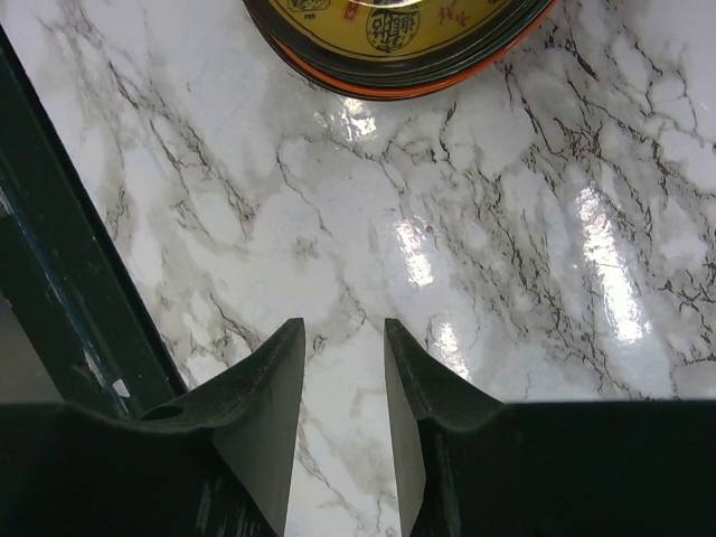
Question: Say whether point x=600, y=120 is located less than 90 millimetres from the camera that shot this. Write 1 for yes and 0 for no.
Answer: 0

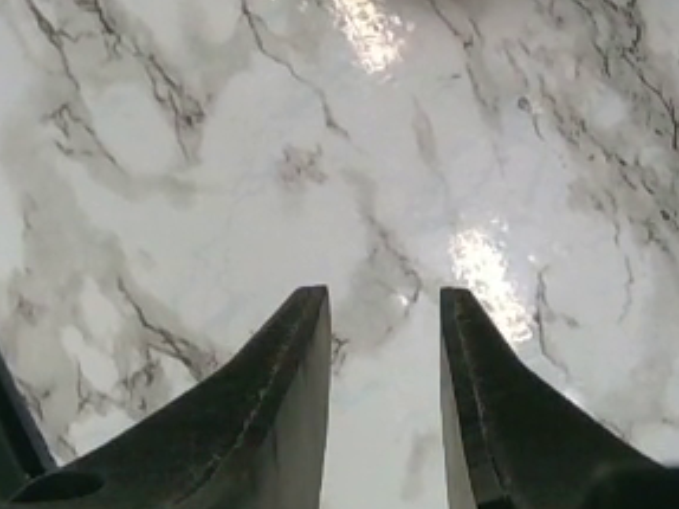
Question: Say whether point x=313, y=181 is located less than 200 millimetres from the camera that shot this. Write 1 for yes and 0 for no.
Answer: 0

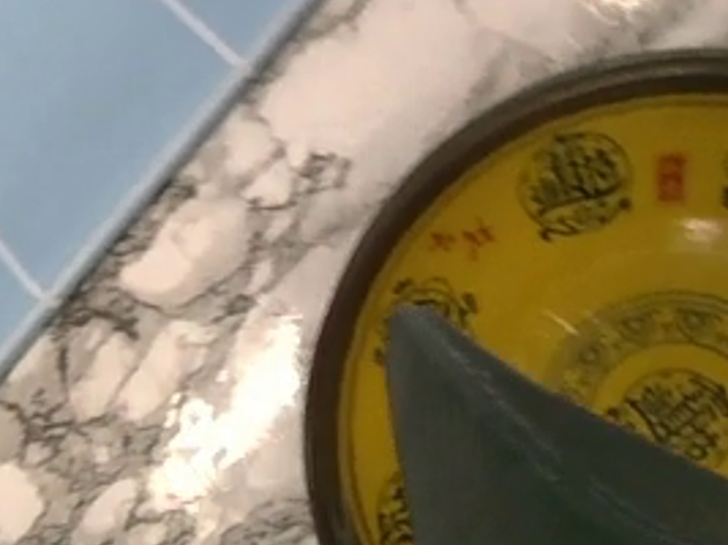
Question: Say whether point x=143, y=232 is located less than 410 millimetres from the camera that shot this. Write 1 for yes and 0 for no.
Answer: 1

